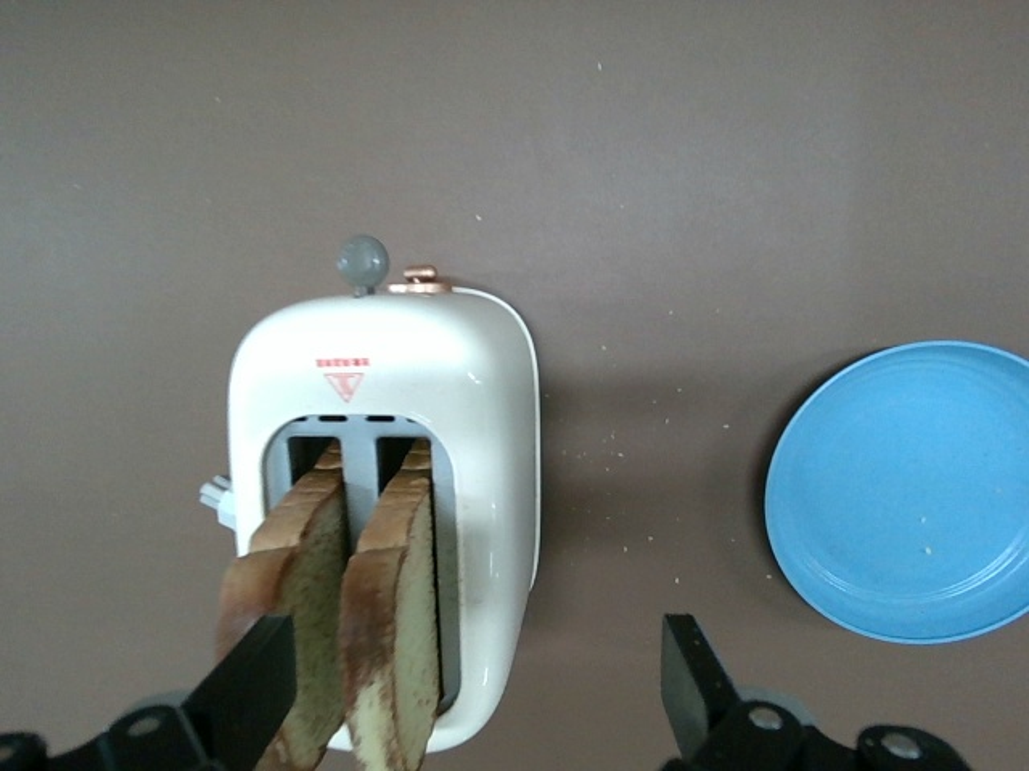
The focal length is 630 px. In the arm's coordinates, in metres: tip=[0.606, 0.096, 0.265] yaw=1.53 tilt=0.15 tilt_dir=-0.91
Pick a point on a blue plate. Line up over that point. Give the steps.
Blue plate: at (897, 490)
Where the gripper would land: (551, 409)
Gap right in the image ≈ 0.227 m
Gap up in the image ≈ -0.053 m
Image right, in the arm's axes = (cos(yaw), sin(yaw)) = (cos(1.53), sin(1.53)) = (0.041, 0.999)
Image up, in the arm's axes = (-sin(yaw), cos(yaw)) = (-0.999, 0.041)
Move = gap right × image right + gap up × image up = 0.227 × (0.041, 0.999) + (-0.053) × (-0.999, 0.041) = (0.062, 0.225) m
Goal = tip + move = (0.606, 0.096) + (0.062, 0.225) = (0.668, 0.321) m
Length of the move = √(0.062² + 0.225²) = 0.233 m
Lined up before the move (within 0.02 m)? 0.233 ≥ 0.02, so no
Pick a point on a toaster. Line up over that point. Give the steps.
Toaster: at (373, 368)
Where the gripper would land: (551, 409)
Gap right in the image ≈ -0.064 m
Gap up in the image ≈ 0.052 m
Image right, in the arm's axes = (cos(yaw), sin(yaw)) = (cos(1.53), sin(1.53)) = (0.041, 0.999)
Image up, in the arm's axes = (-sin(yaw), cos(yaw)) = (-0.999, 0.041)
Move = gap right × image right + gap up × image up = -0.064 × (0.041, 0.999) + 0.052 × (-0.999, 0.041) = (-0.055, -0.062) m
Goal = tip + move = (0.606, 0.096) + (-0.055, -0.062) = (0.551, 0.034) m
Length of the move = √((-0.055)² + (-0.062)²) = 0.083 m
Lined up before the move (within 0.02 m)? 0.083 ≥ 0.02, so no
